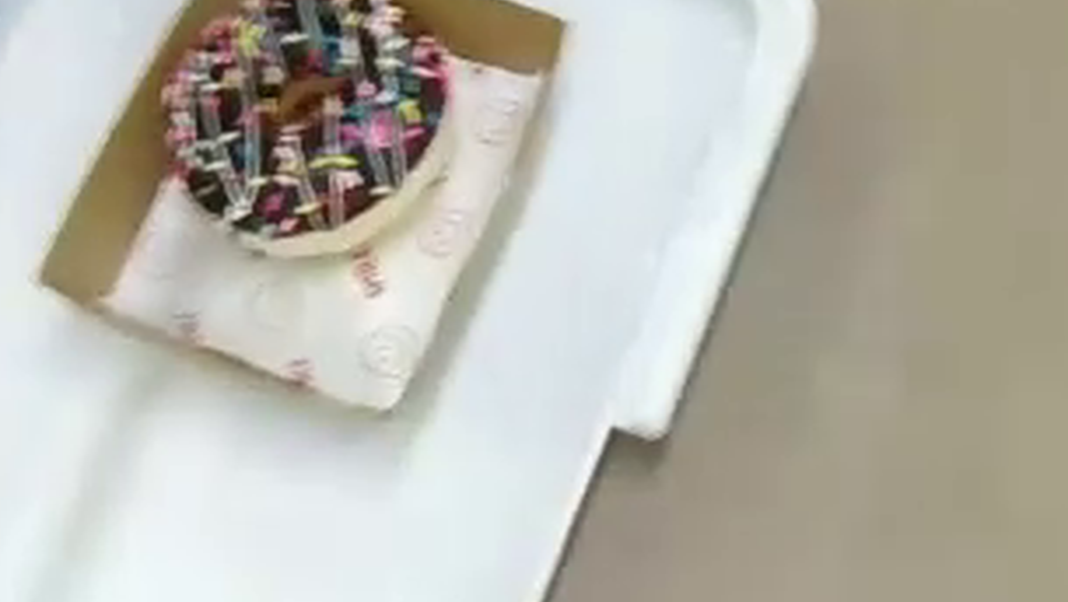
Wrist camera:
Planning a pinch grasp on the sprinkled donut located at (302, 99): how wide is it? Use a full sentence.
The sprinkled donut located at (302, 99) has a width of 3.4 inches.
